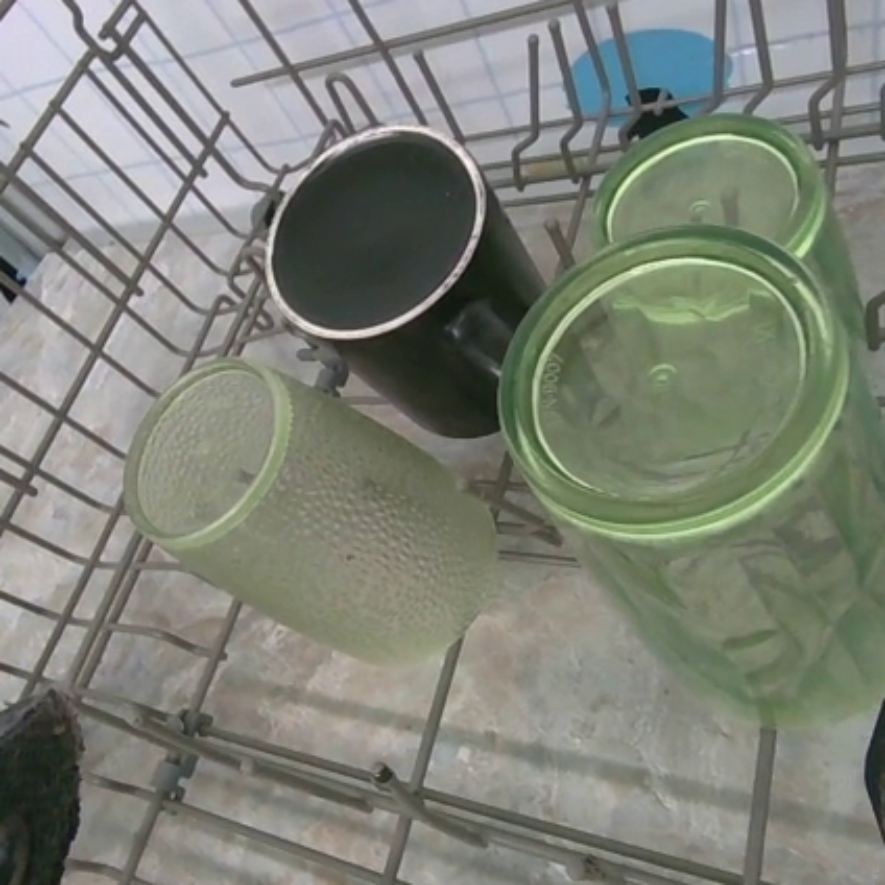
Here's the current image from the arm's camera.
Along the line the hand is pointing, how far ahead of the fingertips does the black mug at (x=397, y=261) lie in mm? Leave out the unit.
188
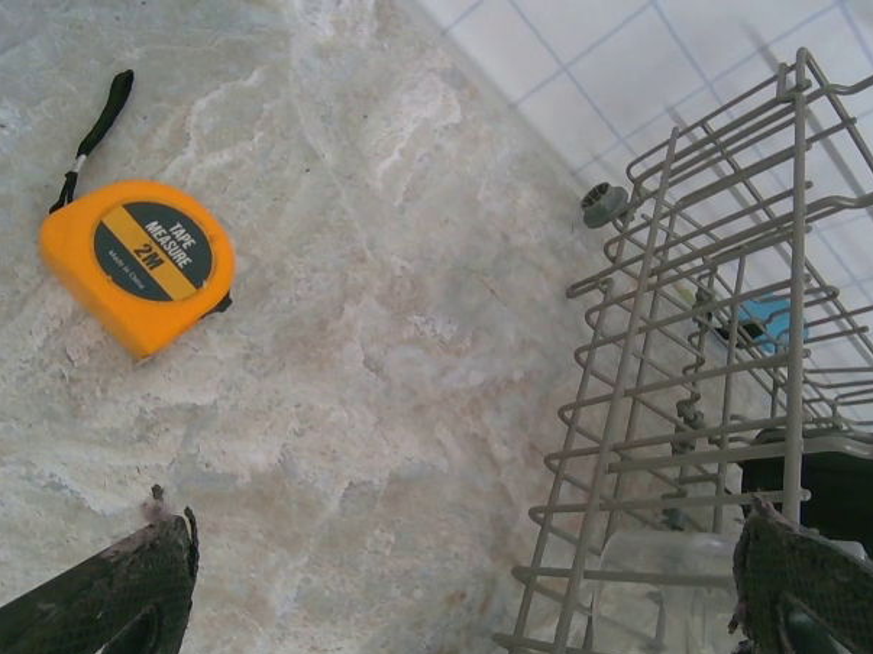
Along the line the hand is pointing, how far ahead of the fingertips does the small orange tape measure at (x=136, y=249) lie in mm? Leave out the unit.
133
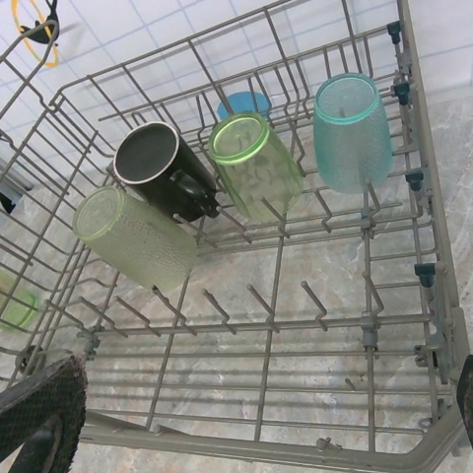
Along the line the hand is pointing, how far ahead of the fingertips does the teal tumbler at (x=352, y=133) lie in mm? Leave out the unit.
258
